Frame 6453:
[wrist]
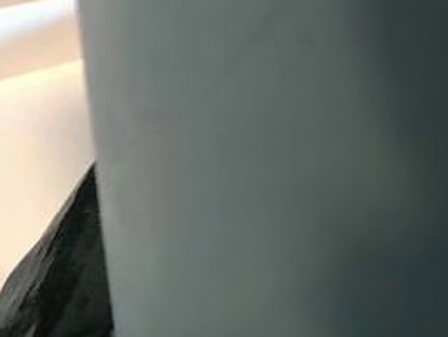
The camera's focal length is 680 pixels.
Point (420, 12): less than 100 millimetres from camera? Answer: yes
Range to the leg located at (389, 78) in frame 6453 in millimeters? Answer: 49 millimetres
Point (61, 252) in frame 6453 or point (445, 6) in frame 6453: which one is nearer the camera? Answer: point (445, 6) in frame 6453
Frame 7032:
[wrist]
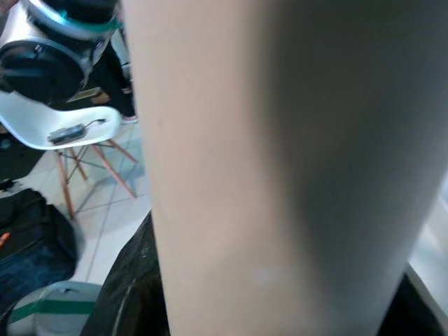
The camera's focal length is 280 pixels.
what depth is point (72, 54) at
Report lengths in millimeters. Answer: 220 millimetres
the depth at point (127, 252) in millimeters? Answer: 67 millimetres
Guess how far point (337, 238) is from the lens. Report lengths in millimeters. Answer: 53 millimetres
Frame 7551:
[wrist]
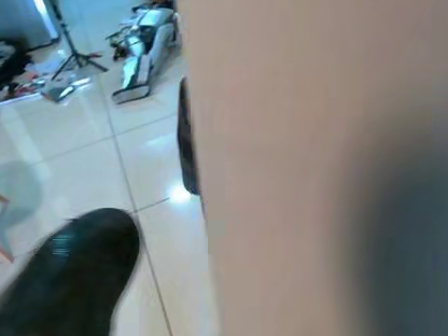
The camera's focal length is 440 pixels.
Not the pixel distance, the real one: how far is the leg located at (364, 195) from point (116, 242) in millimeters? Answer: 56 millimetres
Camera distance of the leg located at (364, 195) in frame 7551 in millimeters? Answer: 39 millimetres
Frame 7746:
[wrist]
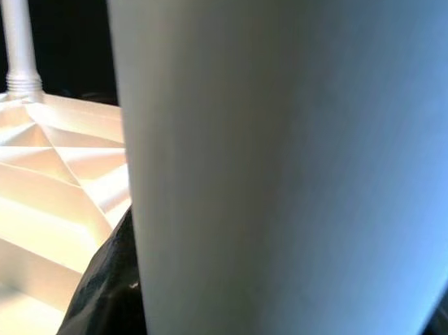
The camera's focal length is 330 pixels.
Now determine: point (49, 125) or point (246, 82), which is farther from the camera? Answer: point (49, 125)
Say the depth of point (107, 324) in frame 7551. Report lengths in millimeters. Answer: 76 millimetres
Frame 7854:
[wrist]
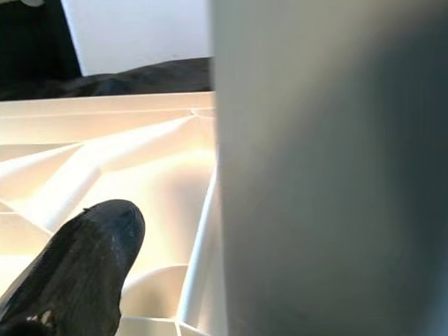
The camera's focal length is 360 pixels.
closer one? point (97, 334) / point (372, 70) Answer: point (97, 334)
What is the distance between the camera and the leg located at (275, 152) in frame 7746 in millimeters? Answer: 51 millimetres
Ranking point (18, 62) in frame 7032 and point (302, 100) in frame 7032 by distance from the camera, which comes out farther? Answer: point (18, 62) in frame 7032
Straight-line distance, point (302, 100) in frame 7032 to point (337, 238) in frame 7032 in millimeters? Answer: 27 millimetres
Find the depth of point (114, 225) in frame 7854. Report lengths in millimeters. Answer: 78 millimetres
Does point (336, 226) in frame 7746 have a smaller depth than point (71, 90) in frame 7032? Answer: yes
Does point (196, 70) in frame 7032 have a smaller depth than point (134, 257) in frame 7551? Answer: yes
